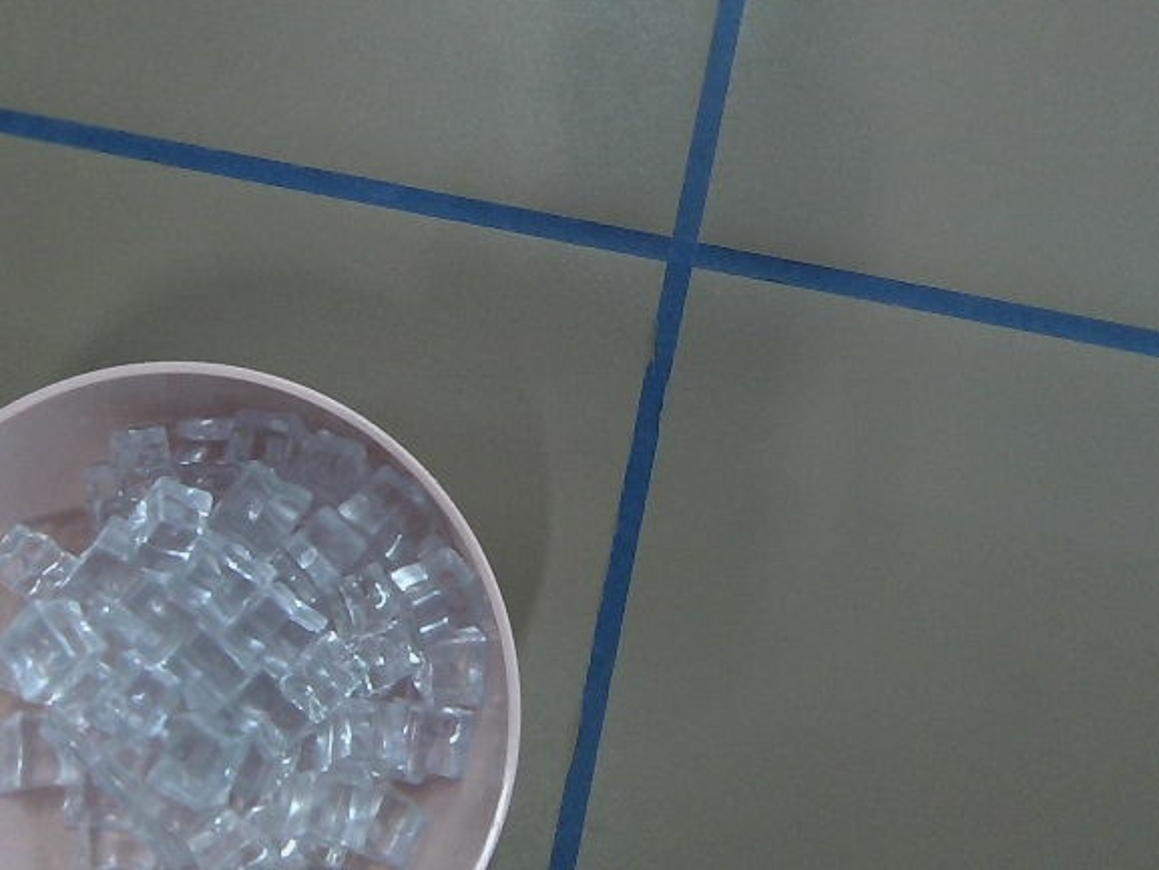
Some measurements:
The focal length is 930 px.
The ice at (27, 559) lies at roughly 31cm from the camera.
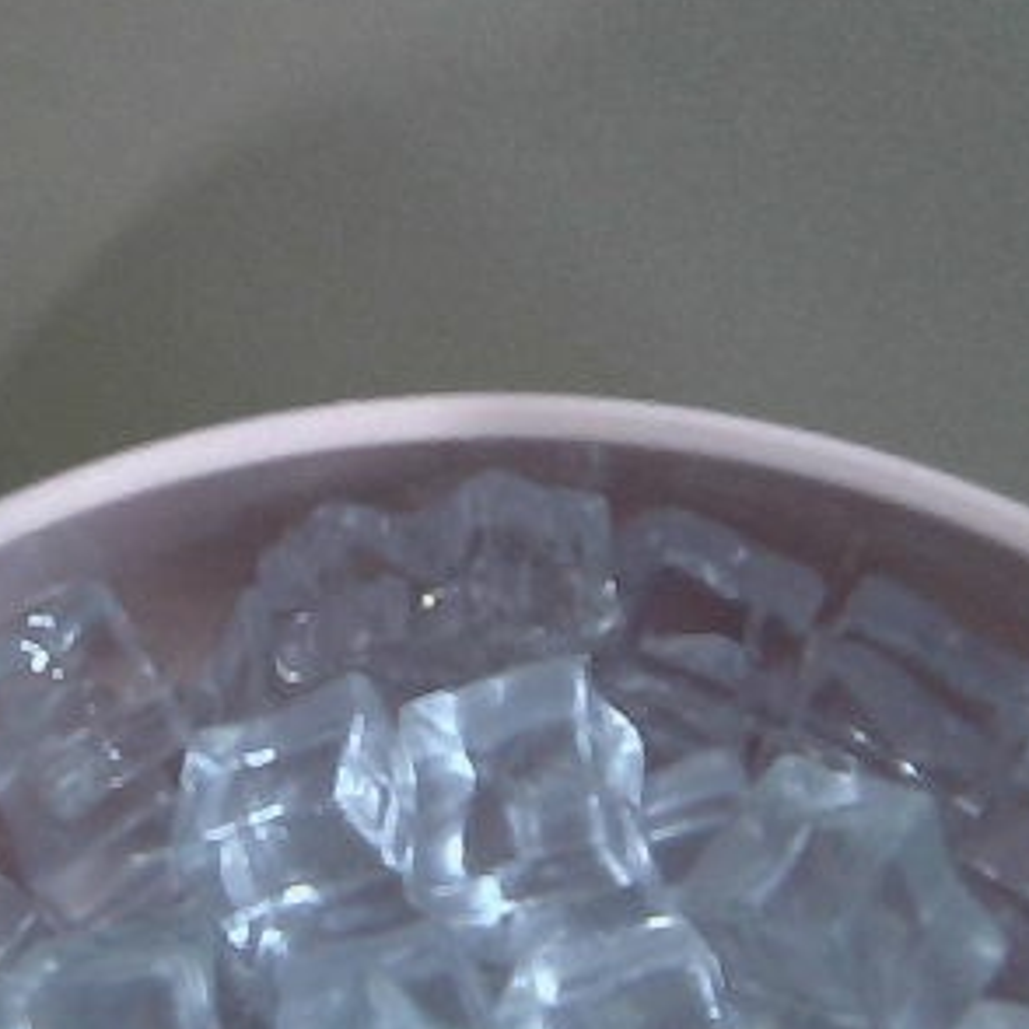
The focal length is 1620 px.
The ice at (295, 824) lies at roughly 17cm from the camera.
